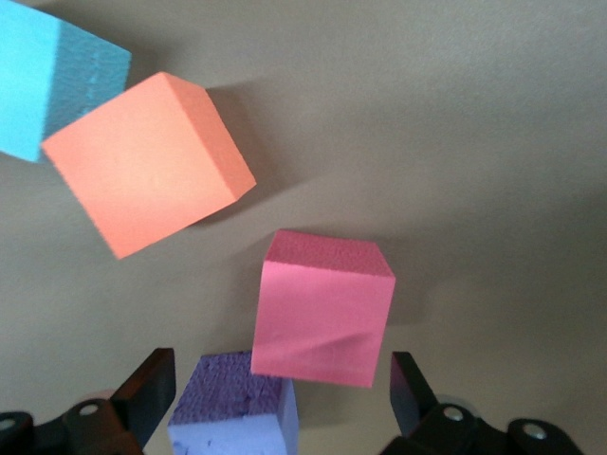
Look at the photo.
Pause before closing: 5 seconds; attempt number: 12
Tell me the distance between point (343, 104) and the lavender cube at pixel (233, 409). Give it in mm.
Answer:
174 millimeters
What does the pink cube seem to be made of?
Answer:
It seems to be made of foam.
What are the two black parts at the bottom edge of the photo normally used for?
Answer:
They are used for gripping and picking things up.
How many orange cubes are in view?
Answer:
There is one orange cube.
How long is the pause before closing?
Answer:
5 seconds
